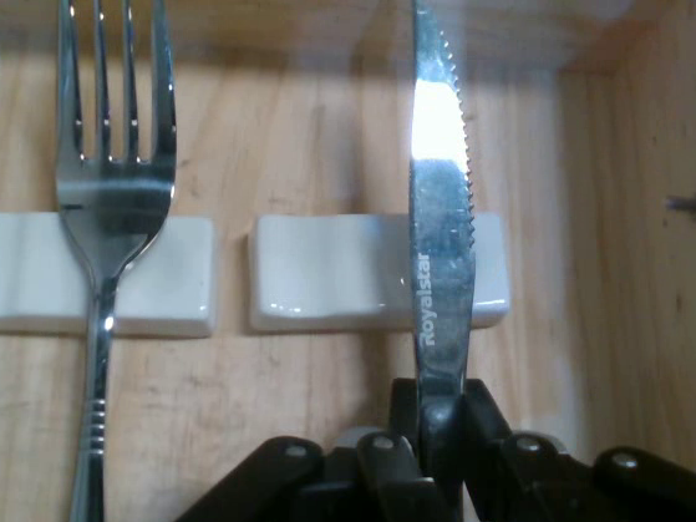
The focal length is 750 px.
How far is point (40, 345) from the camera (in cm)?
21.7
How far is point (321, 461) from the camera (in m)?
0.139
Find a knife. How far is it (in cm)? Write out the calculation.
Pixel: (442, 256)
Edge pixels: (409, 241), (472, 238)
Span in the image = sqrt((472 - 409)^2 + (241 - 238)^2) = 63 px
Physical span: about 1.5 cm
Distance = focal length * physical span / span in the image = 750 * 1.5 / 63 = 17.9 cm
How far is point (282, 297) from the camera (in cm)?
21.2
